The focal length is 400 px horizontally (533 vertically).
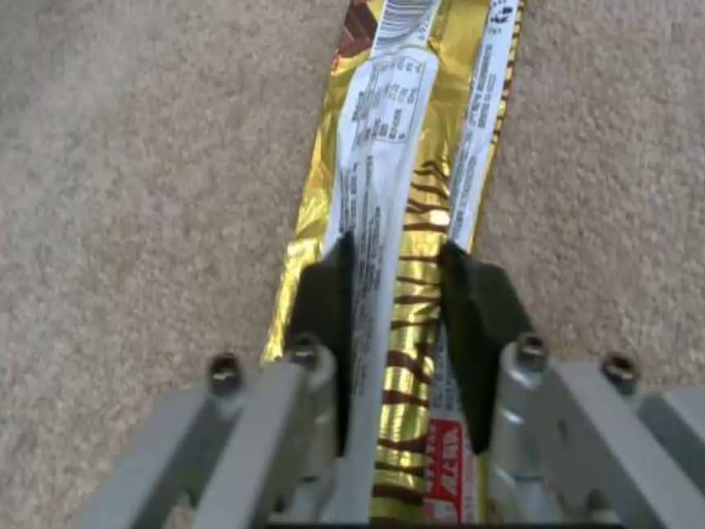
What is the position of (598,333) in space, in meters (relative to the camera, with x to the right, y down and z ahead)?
(0.081, 0.017, 0.128)

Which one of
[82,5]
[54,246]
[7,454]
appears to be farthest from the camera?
[82,5]

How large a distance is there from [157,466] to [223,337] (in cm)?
8.2

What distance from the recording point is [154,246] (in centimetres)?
15.7

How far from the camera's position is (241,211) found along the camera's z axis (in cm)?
15.7

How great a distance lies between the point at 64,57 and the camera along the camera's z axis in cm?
19.5

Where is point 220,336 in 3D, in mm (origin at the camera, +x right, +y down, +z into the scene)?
(-47, 19, 142)

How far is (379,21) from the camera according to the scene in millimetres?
151

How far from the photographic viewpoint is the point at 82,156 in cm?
17.5

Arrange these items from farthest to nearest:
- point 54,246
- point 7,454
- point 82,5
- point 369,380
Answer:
point 82,5 > point 54,246 > point 7,454 > point 369,380

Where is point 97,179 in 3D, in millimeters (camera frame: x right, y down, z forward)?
(-108, -27, 170)

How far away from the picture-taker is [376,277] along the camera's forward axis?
0.121 meters

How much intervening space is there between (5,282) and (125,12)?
0.111 meters

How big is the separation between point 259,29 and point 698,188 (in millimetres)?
185

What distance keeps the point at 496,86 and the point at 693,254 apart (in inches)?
3.15

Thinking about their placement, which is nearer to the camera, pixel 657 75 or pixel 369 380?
pixel 369 380

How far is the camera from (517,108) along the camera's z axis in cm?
15.6

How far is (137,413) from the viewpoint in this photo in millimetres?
137

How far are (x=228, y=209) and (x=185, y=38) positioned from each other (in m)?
0.078

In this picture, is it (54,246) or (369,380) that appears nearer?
(369,380)

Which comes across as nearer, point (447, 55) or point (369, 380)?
point (369, 380)

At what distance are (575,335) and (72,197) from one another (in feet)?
0.654

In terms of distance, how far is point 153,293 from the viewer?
0.150 meters
